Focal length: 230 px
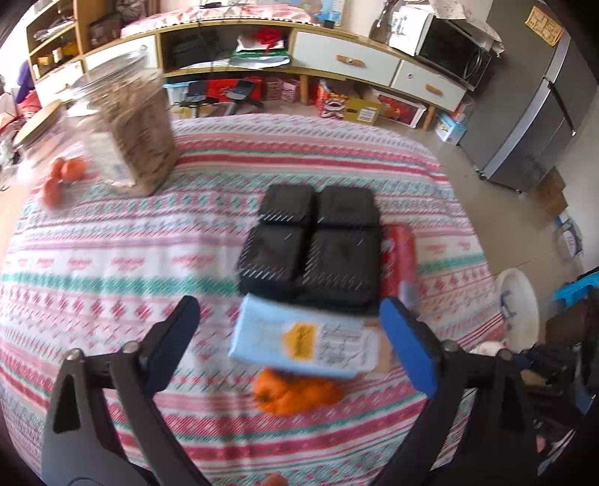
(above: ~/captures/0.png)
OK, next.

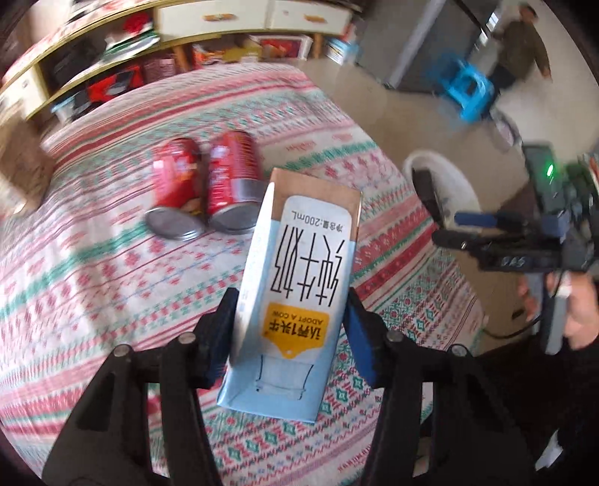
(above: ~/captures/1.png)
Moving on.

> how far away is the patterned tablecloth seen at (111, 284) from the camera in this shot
157 mm.
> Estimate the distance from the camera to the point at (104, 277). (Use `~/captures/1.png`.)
Roughly 155 mm from the viewpoint.
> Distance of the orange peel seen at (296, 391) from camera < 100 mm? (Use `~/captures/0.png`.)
No
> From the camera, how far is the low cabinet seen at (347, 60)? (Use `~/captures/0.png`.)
The camera is 706 mm from the low cabinet seen at (347, 60).
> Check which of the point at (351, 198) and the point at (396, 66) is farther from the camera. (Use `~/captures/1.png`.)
The point at (396, 66), I'd say.
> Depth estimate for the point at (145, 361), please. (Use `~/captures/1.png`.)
Maybe 63 mm.
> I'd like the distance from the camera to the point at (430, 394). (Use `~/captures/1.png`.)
It's 184 mm away.
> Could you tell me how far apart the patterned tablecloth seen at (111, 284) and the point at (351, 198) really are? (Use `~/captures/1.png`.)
That's roughly 210 mm.
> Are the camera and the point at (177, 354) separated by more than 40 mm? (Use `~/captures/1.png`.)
Yes
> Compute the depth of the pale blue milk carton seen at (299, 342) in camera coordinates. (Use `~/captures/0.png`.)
Close to 145 mm.
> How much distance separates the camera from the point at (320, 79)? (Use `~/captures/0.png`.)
Approximately 824 mm.
